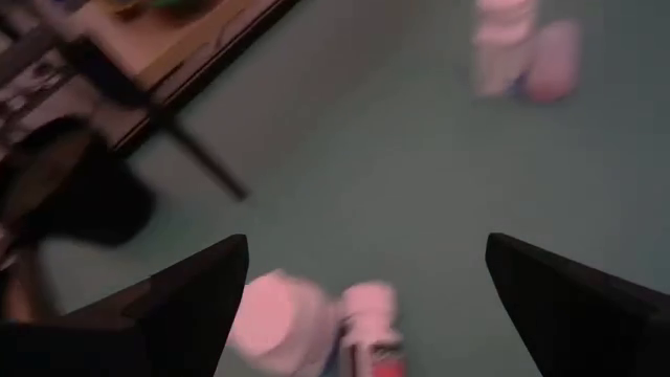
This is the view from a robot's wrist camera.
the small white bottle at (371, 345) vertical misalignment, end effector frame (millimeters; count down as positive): +98
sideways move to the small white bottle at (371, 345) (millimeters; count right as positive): +9
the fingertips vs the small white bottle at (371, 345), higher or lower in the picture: higher
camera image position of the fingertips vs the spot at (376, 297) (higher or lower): higher
